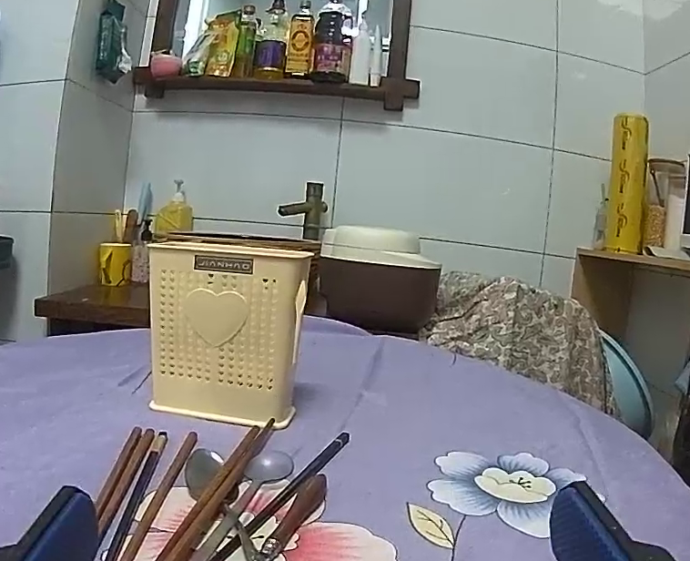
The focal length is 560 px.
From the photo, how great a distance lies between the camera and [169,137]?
4.881 feet

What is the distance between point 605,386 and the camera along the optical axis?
41.80 inches

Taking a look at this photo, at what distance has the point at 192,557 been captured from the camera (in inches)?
10.61

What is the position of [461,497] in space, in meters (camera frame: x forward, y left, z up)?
(0.380, -0.086, -0.156)

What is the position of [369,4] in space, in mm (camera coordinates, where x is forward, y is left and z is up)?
(1457, -73, 787)

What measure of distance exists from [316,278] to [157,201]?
1.903 ft

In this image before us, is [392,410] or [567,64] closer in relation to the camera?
[392,410]

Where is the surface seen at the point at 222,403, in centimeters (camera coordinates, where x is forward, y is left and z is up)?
(48.9, 11.0, -11.1)

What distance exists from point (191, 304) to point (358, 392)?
8.92 inches

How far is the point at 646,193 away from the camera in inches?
50.23

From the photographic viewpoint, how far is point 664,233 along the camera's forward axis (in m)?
1.202

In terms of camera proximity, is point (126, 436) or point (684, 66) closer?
point (126, 436)

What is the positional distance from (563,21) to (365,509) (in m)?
1.566

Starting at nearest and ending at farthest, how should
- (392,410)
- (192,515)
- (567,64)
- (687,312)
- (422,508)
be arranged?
(192,515) < (422,508) < (392,410) < (687,312) < (567,64)

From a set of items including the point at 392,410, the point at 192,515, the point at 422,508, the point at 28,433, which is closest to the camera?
the point at 192,515

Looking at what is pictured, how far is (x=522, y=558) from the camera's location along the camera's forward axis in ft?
0.980

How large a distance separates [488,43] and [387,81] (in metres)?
0.330

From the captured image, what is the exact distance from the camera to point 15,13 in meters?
1.056

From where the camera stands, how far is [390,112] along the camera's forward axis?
1.479m

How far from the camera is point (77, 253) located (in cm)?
124.1

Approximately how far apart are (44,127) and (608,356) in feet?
4.531

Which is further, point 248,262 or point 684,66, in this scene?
point 684,66

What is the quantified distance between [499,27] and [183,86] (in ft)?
2.960
